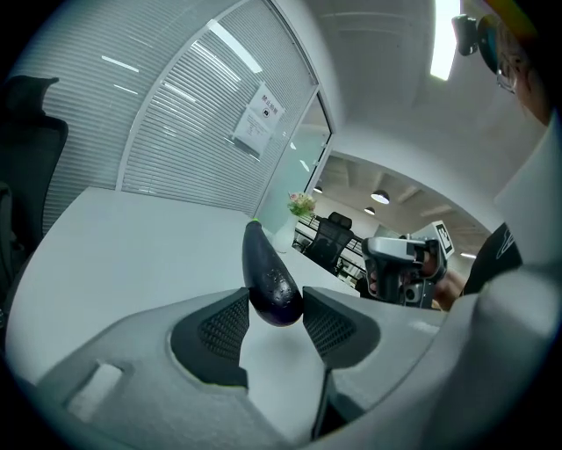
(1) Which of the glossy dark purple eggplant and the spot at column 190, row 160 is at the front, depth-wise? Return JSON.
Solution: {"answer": "glossy dark purple eggplant"}
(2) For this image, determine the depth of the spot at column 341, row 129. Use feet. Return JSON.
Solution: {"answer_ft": 6.7}
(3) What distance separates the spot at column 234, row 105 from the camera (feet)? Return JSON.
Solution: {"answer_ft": 2.2}
